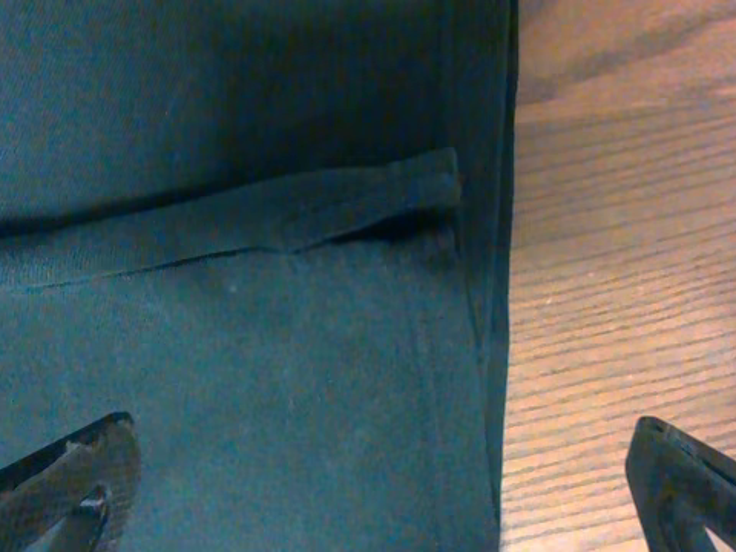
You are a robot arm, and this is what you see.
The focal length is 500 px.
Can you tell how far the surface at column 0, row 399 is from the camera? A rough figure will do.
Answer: around 15 centimetres
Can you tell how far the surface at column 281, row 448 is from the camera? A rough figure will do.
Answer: around 16 centimetres
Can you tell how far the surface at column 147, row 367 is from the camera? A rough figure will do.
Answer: around 15 centimetres
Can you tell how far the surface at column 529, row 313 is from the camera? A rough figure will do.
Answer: around 16 centimetres
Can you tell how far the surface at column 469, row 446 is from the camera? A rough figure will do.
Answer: around 16 centimetres
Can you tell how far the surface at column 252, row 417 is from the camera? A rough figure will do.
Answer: around 16 centimetres
